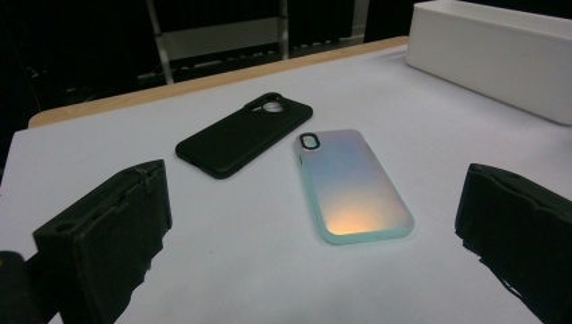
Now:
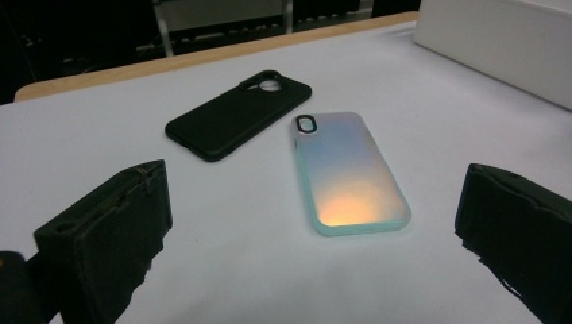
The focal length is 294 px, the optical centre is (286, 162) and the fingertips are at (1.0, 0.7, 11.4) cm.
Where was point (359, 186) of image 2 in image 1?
[363, 197]
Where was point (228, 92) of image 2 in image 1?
[234, 113]
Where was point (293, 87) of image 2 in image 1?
[295, 107]
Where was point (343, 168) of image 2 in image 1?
[347, 180]
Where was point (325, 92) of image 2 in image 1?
[326, 112]
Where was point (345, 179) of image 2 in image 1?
[349, 191]
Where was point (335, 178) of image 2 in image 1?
[340, 190]
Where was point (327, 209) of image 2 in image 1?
[334, 219]
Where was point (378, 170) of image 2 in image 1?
[380, 182]
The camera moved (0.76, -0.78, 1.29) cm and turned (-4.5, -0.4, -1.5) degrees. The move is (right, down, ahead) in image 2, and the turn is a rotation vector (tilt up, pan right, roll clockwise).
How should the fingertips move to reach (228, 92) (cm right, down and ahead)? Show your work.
Match in image 1: (234, 113)
Lens distortion: small
Without the rotation = (234, 113) rotated by (4.5, 0.4, 1.5) degrees = (237, 88)
Disparity in x = 237 − 228 = 9 px, too small to triangulate
Depth ≈ 34.1 cm
Right of the camera = (x − centre x) × depth ÷ focal length = (228 − 286) × 34.1 ÷ 294 = -6.7 cm
Down from the camera = (y − centre y) × depth ÷ focal length = (92 − 162) × 34.1 ÷ 294 = -8.1 cm
From the fingertips = (right, down, depth) − fingertips = (-6.7, -8.1, 34.1) − (1.0, 0.7, 11.4) = (-7.7, -8.8, 22.7) cm
Between the fingers? no
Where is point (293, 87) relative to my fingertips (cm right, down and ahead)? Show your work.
Match in image 1: (295, 107)
Lens distortion: small
Without the rotation = (295, 107) rotated by (4.5, 0.4, 1.5) degrees = (299, 83)
Disparity in x = 299 − 293 = 6 px, too small to triangulate
Depth ≈ 35.3 cm
Right of the camera = (x − centre x) × depth ÷ focal length = (293 − 286) × 35.3 ÷ 294 = 0.8 cm
Down from the camera = (y − centre y) × depth ÷ focal length = (87 − 162) × 35.3 ÷ 294 = -9.0 cm
From the fingertips = (right, down, depth) − fingertips = (0.8, -9.0, 35.3) − (1.0, 0.7, 11.4) = (-0.2, -9.7, 23.9) cm
Between the fingers? no
